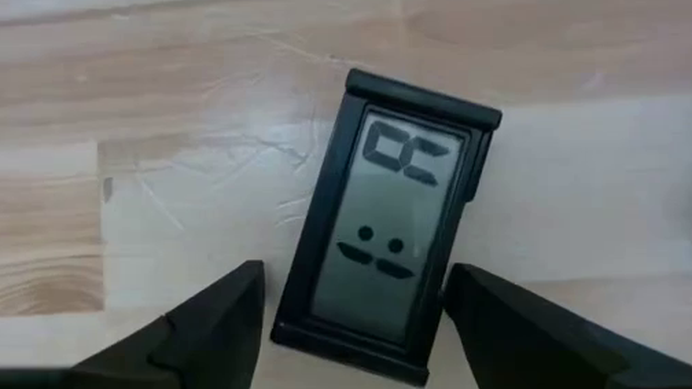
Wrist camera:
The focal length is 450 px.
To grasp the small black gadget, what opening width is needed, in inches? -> ~1.3 inches
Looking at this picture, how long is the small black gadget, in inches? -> ~2.5 inches
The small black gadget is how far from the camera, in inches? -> ~3.9 inches
